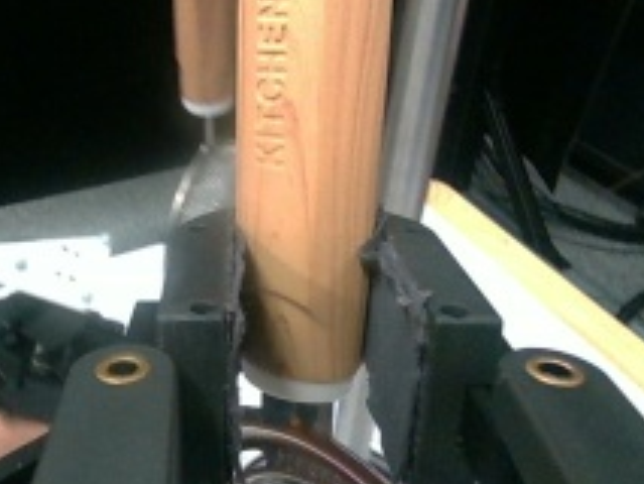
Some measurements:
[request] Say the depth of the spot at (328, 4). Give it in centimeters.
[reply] The distance from the camera to the spot at (328, 4) is 8.7 cm.
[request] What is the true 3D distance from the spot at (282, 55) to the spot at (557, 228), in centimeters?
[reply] The vector from the spot at (282, 55) to the spot at (557, 228) has a length of 171.4 cm.
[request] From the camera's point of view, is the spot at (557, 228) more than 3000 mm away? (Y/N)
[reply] N
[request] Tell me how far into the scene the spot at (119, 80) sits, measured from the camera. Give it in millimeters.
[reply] From the lens, the spot at (119, 80) is about 1312 mm away.
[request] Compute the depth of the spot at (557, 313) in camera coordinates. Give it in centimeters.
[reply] Measured from the camera, the spot at (557, 313) is 56.3 cm away.
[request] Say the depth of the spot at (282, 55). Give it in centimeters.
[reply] The spot at (282, 55) appears at a camera distance of 8.9 cm.
